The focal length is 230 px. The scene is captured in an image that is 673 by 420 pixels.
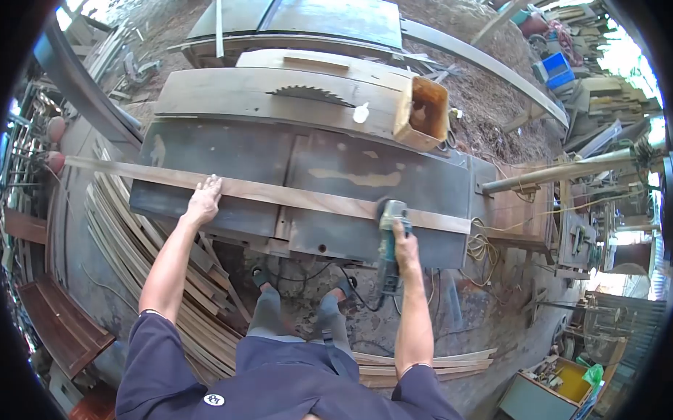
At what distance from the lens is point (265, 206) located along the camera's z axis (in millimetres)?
608

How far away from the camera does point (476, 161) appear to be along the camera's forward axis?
1633 millimetres

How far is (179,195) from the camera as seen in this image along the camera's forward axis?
1.875 feet

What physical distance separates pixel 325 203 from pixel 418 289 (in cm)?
33.8

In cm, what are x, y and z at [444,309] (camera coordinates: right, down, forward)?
(83.5, 76.9, 146.3)

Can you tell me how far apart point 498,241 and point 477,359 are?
1.167 metres

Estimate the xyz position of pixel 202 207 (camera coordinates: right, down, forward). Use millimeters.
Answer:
(-319, -5, 465)

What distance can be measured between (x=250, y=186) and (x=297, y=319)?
1068mm

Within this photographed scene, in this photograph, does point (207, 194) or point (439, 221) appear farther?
point (439, 221)

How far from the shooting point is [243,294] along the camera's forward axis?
4.198 ft

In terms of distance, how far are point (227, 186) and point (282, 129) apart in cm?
23.2

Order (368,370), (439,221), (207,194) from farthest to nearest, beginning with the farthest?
(368,370) → (439,221) → (207,194)

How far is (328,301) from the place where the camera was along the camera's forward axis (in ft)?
3.863

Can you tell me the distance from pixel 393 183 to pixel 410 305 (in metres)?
0.368

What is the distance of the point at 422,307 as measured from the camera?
441 millimetres

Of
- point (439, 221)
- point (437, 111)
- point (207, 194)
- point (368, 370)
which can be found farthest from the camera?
point (368, 370)

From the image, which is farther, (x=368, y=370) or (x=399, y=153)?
(x=368, y=370)

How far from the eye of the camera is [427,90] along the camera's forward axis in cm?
57.7

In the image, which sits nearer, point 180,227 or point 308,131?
point 180,227

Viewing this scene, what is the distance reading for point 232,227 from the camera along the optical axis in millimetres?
598

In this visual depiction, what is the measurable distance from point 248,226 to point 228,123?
0.322 meters

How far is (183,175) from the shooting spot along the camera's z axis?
1.866 ft

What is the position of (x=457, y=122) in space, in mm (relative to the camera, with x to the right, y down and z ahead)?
(1107, -802, 1730)
